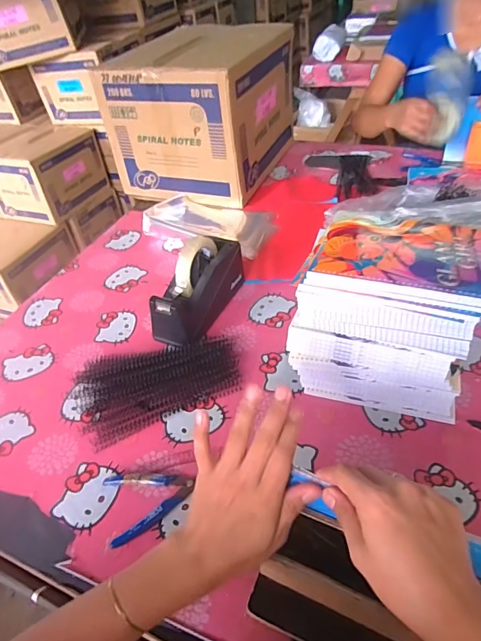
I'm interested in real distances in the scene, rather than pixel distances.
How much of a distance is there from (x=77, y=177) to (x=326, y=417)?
6.411 feet

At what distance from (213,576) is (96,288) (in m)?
0.643

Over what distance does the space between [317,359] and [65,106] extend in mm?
2284

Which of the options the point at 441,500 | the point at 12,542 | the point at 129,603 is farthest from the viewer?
the point at 12,542

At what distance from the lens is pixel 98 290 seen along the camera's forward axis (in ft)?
2.836

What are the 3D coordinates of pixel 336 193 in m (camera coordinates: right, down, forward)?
(0.231, -0.308, 1.043)

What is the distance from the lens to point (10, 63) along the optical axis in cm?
205.4

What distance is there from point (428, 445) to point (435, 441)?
1.1cm

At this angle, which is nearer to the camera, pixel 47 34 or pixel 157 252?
pixel 157 252

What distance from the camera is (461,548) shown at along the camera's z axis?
0.296 meters

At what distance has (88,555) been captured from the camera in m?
0.486

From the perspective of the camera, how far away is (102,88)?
99.9 centimetres

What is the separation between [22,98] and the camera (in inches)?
95.25

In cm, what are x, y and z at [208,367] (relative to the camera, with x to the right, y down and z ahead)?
(-4.9, 7.2, 65.7)

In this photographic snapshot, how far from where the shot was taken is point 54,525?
20.33 inches

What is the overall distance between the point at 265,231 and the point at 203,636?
2.457 feet

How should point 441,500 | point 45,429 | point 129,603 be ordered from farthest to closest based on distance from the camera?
point 45,429
point 129,603
point 441,500

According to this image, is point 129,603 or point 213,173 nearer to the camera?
point 129,603

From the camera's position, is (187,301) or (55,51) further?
(55,51)

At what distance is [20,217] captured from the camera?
2.128m

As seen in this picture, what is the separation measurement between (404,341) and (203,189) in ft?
2.355

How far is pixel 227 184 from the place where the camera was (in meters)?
1.015

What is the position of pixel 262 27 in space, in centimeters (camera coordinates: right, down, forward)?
(5.8, -76.5, 112.1)
